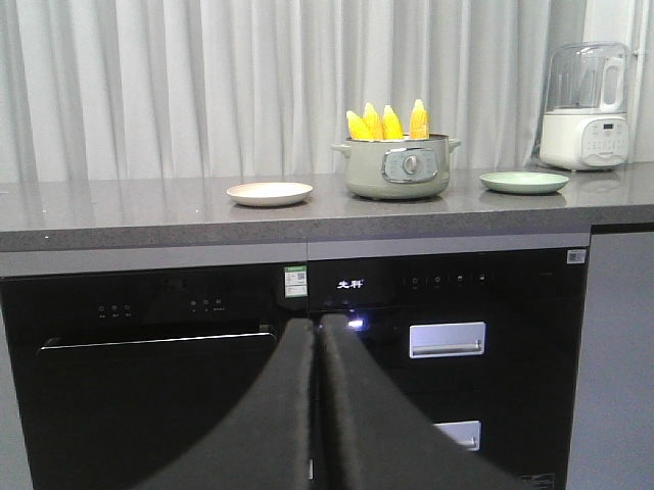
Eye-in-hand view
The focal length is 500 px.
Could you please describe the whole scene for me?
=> A long grey countertop holds two shallow dishes, a pot with yellow pointed items in it, and a blender. Below it are dark appliance-like front panels with grey panels at the sides. Pale curtains hang behind the counter.
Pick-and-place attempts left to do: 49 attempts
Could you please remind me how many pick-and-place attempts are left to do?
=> There are 49 attempts left to do.
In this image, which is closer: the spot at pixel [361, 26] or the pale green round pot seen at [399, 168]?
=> the pale green round pot seen at [399, 168]
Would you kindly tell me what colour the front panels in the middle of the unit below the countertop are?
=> The front panels in the middle are black.
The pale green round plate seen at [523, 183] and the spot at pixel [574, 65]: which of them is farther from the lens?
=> the spot at pixel [574, 65]
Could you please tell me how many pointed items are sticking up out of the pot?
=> Four pointed items
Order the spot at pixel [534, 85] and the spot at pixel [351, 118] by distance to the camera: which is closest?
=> the spot at pixel [351, 118]
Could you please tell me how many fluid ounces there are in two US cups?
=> There are 16 US fluid ounces in two US cups.
